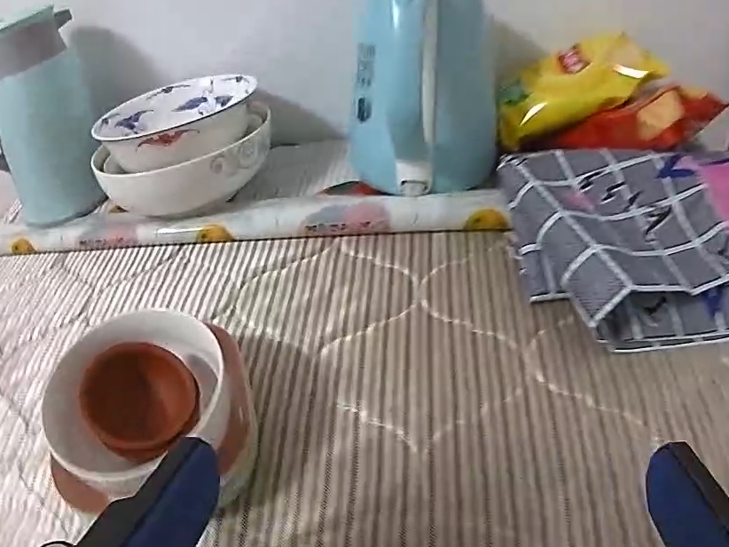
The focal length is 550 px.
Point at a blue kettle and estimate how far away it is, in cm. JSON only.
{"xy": [425, 98], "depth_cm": 41.0}
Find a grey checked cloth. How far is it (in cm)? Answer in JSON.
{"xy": [627, 234], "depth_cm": 40.7}
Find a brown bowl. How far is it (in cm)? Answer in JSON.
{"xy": [139, 394], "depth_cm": 29.3}
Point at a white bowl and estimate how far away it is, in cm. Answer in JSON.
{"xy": [189, 126], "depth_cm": 43.0}
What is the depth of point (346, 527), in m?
0.29
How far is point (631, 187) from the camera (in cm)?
43.0
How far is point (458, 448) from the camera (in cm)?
32.9
